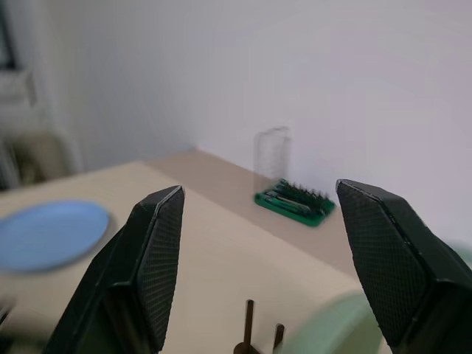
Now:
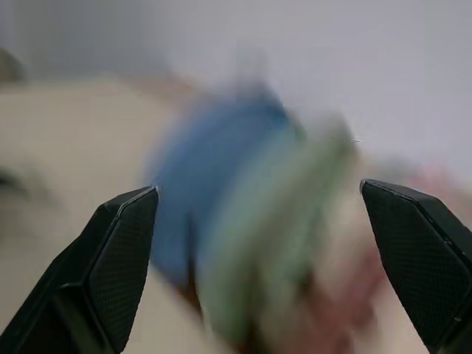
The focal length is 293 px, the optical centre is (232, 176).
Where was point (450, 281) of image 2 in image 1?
on the gripper
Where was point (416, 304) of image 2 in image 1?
on the gripper
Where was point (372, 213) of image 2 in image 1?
on the gripper
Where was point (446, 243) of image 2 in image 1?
on the gripper
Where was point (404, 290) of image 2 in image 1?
on the gripper
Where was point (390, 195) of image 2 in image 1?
on the gripper
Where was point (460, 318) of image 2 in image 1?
on the gripper
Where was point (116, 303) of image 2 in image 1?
on the gripper
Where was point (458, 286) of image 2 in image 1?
on the gripper
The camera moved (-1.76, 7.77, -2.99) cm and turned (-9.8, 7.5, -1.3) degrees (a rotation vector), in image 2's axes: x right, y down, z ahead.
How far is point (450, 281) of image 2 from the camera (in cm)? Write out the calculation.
Same point in image 1: it moves with the camera, so can't triangulate
Estimated depth ≈ 6.1 cm
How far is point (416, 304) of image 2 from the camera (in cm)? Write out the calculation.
Same point in image 1: it moves with the camera, so can't triangulate
Estimated depth ≈ 7.2 cm
